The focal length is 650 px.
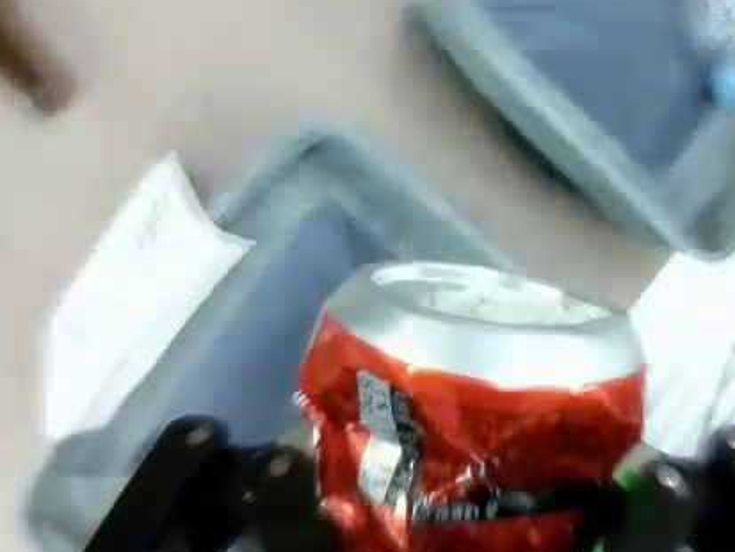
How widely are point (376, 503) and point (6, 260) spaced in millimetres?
348

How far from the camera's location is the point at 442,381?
0.101 meters

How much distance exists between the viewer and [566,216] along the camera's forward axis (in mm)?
389

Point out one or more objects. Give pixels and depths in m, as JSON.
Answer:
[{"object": "crushed red can", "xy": [470, 444], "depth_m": 0.100}]

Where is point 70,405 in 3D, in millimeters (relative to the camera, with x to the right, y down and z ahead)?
(-151, 67, 302)

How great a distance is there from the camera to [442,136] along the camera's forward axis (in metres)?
0.375

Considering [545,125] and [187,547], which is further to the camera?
[545,125]

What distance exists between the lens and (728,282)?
552mm

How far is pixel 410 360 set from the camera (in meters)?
0.103

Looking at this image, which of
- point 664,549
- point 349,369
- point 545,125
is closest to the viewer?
point 664,549

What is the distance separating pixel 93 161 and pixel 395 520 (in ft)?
1.067

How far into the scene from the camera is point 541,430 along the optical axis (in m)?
0.099

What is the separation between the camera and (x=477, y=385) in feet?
0.326

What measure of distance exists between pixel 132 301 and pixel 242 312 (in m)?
0.091

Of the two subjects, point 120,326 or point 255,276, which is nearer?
point 120,326

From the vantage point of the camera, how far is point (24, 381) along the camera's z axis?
37.5cm

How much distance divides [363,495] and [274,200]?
0.902 feet

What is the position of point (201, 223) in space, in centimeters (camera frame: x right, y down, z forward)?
(-7.5, -2.3, 28.6)
